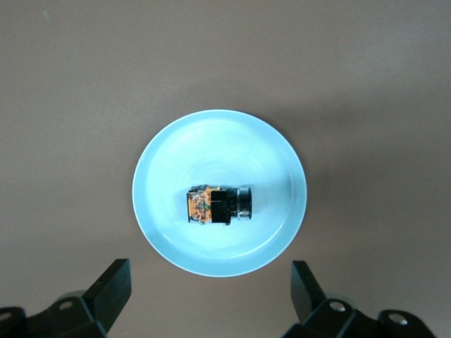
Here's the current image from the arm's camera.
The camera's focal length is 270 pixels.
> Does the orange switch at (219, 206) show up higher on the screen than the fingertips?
Yes.
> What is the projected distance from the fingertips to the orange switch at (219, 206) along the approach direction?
The orange switch at (219, 206) is 11.5 centimeters ahead.
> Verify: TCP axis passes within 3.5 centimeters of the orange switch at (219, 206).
Yes.
